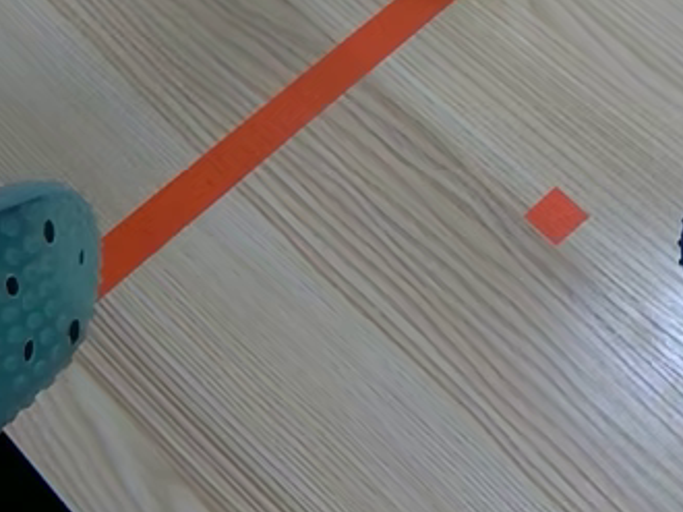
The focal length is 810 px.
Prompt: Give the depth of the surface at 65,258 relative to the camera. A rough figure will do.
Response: About 5 in

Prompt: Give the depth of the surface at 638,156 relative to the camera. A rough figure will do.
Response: About 13 in

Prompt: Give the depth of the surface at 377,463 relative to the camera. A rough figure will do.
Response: About 12 in

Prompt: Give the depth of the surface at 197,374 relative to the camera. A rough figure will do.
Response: About 13 in

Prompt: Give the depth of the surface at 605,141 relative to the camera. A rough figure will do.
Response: About 13 in

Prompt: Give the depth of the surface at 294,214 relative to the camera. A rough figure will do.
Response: About 13 in

